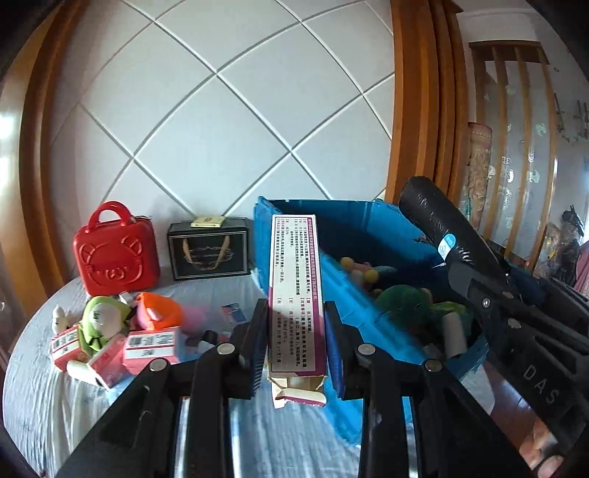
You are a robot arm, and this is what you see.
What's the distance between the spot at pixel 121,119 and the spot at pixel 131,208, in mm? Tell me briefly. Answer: It's about 349 millimeters.
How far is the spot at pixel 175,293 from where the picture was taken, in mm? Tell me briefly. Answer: Looks like 649 millimeters.
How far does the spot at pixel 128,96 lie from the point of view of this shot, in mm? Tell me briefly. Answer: Its depth is about 506 millimeters.
